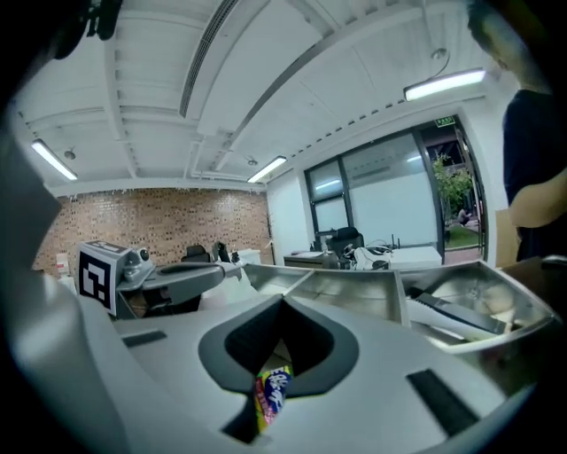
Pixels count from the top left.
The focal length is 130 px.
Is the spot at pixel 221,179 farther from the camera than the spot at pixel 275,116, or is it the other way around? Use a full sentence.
Out of the spot at pixel 221,179 and the spot at pixel 275,116, the one further from the camera is the spot at pixel 221,179.

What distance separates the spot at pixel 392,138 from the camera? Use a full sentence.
The z-distance from the camera to the spot at pixel 392,138 is 1.93 metres.

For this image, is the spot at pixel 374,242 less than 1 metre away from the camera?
No.

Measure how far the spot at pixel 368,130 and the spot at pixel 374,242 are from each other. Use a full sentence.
The spot at pixel 368,130 and the spot at pixel 374,242 are 2.27 metres apart.

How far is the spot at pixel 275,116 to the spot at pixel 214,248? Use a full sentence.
In the real scene, the spot at pixel 275,116 and the spot at pixel 214,248 are separated by 2.62 metres, point to point.

